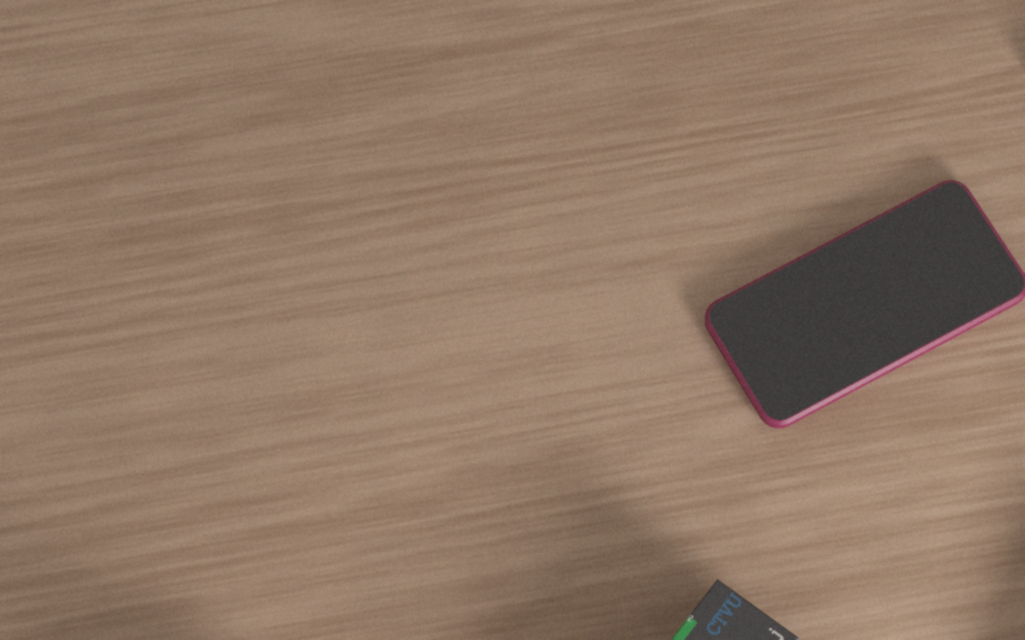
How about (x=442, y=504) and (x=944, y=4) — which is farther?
(x=944, y=4)

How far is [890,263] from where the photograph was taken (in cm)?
119.4

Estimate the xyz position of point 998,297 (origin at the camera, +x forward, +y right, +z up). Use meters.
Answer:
(1.186, 0.227, 0.011)

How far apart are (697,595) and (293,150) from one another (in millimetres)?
295

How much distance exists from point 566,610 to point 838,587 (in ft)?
0.41

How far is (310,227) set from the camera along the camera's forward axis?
1.22 meters

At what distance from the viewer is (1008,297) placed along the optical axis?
46.68 inches

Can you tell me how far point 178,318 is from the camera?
1.21 metres

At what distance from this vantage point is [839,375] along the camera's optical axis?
117.6 centimetres

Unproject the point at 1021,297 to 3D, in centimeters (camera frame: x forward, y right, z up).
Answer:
(118.7, 23.8, 1.1)

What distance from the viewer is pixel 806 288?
3.910 feet

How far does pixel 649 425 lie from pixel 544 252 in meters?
0.10

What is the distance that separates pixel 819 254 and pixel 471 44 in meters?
0.20

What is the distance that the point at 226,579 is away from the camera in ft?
3.82

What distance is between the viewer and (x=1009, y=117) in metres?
1.23
